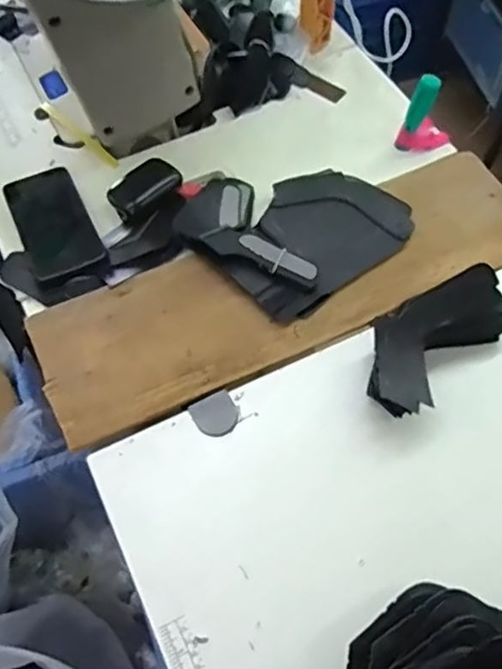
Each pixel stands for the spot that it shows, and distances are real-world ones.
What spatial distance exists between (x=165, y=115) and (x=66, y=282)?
0.853ft

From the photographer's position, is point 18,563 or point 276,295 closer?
point 276,295

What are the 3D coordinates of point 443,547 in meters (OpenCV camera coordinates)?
(0.169, 0.187, 0.536)

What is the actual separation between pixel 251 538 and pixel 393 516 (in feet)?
0.425

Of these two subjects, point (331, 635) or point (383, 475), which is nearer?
point (331, 635)

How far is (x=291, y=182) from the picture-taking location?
2.450ft

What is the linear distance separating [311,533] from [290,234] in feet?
1.084

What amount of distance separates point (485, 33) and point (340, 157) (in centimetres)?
132.0

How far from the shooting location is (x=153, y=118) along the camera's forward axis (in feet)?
2.598

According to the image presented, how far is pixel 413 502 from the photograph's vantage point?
556mm

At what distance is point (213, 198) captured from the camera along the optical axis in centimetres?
73.1

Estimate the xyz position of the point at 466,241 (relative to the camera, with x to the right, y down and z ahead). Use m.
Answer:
(0.243, -0.105, 0.700)

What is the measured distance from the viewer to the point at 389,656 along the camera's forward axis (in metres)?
0.456

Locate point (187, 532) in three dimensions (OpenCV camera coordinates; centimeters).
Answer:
(-5.8, 17.9, 55.8)

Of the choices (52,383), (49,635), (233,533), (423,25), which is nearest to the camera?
(233,533)

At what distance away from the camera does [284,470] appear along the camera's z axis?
1.900ft

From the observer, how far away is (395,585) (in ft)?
1.706

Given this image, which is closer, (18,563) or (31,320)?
(31,320)

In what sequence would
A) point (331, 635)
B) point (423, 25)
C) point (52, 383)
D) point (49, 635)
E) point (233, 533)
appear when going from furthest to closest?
point (423, 25), point (49, 635), point (52, 383), point (233, 533), point (331, 635)

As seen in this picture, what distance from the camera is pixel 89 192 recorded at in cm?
78.2

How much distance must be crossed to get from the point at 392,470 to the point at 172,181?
423 mm

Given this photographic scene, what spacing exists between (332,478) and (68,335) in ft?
0.996

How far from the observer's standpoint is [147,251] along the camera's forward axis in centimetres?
70.7
